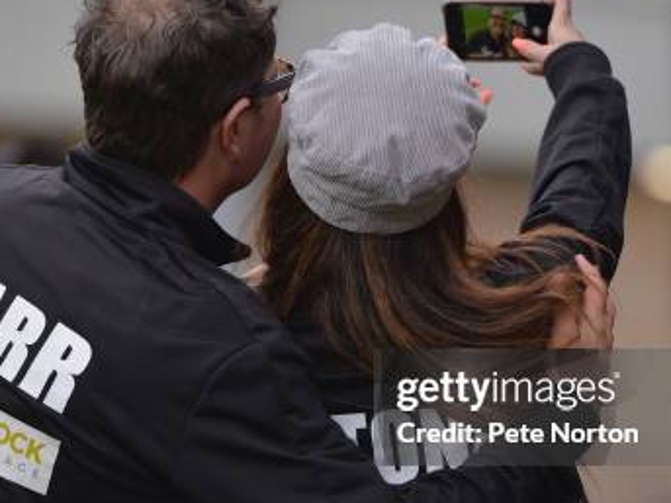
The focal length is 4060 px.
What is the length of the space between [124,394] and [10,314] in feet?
0.75

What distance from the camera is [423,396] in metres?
5.19

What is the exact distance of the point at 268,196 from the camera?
549 centimetres

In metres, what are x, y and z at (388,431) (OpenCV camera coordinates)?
(0.07, 0.23, 5.21)

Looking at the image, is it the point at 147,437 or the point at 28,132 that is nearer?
the point at 147,437

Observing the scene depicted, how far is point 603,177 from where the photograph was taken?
5.64m

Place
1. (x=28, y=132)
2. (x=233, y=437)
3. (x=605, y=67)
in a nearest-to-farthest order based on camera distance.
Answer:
(x=233, y=437), (x=605, y=67), (x=28, y=132)

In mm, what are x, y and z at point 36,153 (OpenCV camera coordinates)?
(-665, -217, 9007)

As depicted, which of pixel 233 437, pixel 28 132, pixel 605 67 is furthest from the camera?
pixel 28 132

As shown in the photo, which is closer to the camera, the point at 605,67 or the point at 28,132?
the point at 605,67

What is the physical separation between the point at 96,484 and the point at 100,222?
0.35 m

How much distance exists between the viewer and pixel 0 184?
17.6 feet

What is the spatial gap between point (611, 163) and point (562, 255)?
0.39 metres

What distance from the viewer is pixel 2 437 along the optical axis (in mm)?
5090

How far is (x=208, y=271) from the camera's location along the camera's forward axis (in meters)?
5.10

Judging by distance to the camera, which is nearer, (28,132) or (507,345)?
(507,345)

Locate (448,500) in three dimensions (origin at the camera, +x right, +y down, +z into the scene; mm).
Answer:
(138, 302, 4935)

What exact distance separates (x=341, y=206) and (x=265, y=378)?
1.30 ft

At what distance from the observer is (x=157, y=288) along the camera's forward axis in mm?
5036

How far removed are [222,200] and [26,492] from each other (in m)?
0.51

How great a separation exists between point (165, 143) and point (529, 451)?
614 millimetres

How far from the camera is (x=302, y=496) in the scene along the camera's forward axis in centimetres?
489

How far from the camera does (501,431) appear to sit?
5.15 metres
